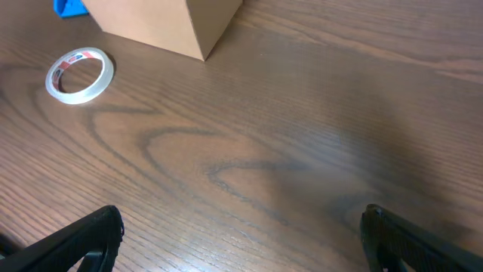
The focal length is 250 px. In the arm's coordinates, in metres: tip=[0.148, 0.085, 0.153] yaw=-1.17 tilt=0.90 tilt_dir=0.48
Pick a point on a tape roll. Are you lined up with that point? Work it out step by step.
Tape roll: pixel (84, 95)
Where the gripper would land if lowered vertically: (256, 245)
Offset right in the image: about -0.228 m
Offset up in the image: about 0.183 m
Image right, in the arm's axes = (cos(yaw), sin(yaw)) = (cos(-1.17), sin(-1.17)) = (0.390, -0.921)
Image up, in the arm's axes = (-sin(yaw), cos(yaw)) = (0.921, 0.390)
Move = offset right * image right + offset up * image up = -0.228 * (0.390, -0.921) + 0.183 * (0.921, 0.390) = (0.080, 0.281) m
New position = tip + move = (0.148, 0.085) + (0.080, 0.281) = (0.228, 0.366) m
Length of the move = sqrt(0.080^2 + 0.281^2) = 0.292 m
Lined up (within 0.02 m)? 0.292 >= 0.02, so no
